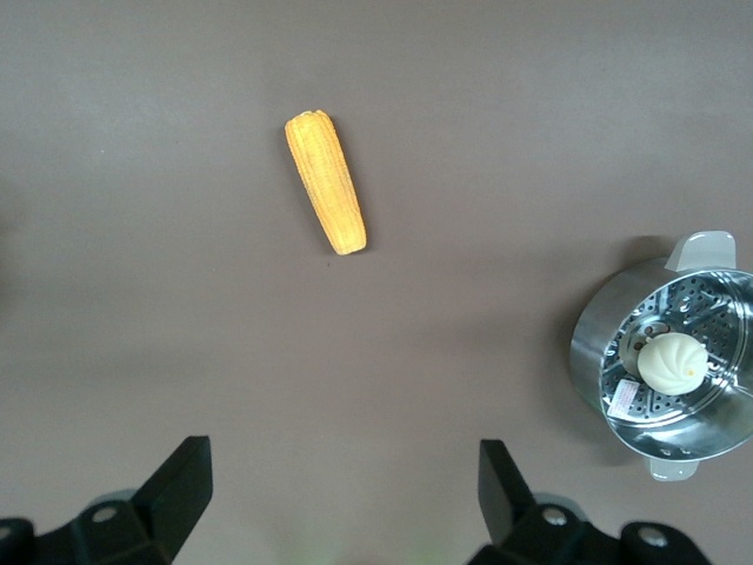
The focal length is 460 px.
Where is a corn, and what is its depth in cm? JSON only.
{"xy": [310, 132], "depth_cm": 45.9}
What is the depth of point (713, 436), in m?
0.564
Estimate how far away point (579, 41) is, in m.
0.491
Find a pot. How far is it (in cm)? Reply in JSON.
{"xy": [691, 293], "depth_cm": 56.0}
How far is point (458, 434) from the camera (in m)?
0.608
